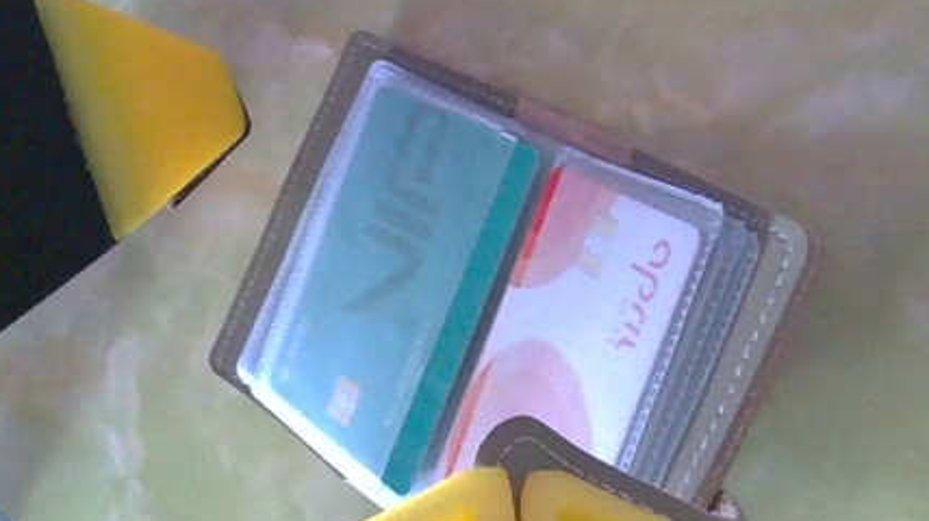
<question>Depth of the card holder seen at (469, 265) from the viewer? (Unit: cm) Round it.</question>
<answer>19 cm</answer>
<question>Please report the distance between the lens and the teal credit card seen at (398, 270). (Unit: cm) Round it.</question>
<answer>20 cm</answer>
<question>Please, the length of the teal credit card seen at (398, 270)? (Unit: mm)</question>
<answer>84 mm</answer>
